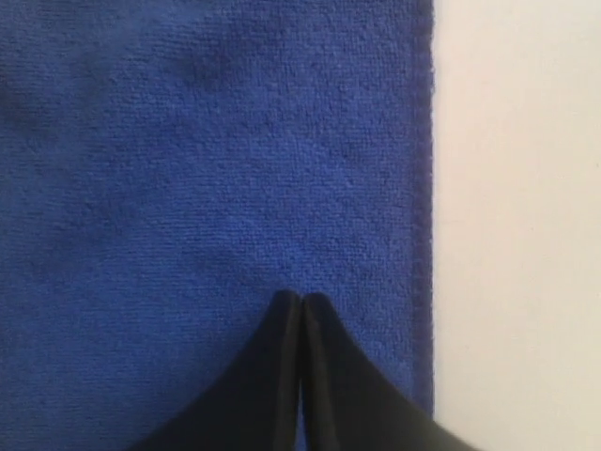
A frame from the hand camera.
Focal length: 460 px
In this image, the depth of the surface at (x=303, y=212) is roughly 12.6 cm.
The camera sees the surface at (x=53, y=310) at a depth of 12.8 cm.
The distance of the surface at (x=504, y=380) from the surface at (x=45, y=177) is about 14.0 cm.
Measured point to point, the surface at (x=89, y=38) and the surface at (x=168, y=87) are 2.4 cm apart.
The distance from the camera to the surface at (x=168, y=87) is 12.3 cm.
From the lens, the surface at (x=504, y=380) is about 13.4 cm away.
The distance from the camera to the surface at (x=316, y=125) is 12.5 cm.
